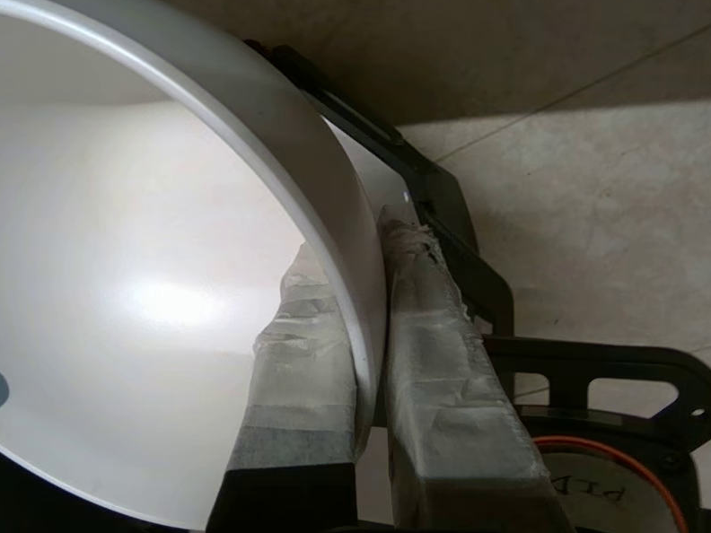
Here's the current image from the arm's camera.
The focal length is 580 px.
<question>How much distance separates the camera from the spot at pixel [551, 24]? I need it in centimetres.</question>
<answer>That's 59.6cm.</answer>
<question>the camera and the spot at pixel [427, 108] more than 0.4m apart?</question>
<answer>yes</answer>
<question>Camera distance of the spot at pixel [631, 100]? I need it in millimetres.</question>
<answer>Estimated at 603mm.</answer>
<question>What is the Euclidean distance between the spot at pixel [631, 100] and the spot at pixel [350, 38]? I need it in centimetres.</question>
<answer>About 30.4cm, straight-line.</answer>
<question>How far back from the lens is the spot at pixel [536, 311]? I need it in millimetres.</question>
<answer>723mm, roughly.</answer>
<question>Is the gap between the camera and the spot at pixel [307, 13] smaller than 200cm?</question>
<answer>yes</answer>
